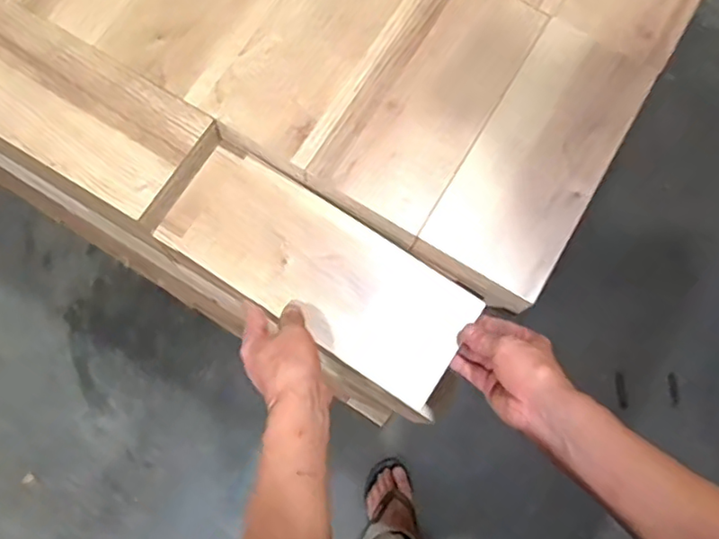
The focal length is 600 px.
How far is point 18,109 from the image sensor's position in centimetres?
61.6

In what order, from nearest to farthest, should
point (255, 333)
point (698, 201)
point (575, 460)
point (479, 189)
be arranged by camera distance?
point (575, 460)
point (255, 333)
point (479, 189)
point (698, 201)

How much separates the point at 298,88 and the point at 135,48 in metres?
0.183

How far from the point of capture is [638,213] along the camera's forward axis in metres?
1.661

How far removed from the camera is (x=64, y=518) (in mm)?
1310

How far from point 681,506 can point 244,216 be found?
1.528 feet

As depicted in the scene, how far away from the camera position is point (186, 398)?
137.8 cm

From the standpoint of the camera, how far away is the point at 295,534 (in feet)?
1.352

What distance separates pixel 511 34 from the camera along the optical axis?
66.4 cm

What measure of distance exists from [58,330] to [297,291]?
3.130 feet

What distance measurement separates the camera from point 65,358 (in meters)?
1.352

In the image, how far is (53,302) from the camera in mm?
1345

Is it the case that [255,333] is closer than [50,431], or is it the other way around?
[255,333]

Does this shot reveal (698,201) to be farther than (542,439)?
Yes

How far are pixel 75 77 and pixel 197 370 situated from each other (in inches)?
36.00

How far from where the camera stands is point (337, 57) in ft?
2.094

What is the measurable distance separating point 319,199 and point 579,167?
27.4 centimetres

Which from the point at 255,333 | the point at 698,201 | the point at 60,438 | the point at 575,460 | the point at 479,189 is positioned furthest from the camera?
the point at 698,201

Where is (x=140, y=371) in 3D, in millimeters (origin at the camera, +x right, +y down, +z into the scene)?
(-495, 231, 1366)

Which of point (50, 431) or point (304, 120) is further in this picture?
point (50, 431)

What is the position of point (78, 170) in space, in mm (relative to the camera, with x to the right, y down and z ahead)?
(-280, -99, 602)

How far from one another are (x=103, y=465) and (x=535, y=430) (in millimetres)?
1133

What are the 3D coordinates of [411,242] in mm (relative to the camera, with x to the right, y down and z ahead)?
(53, -28, 616)
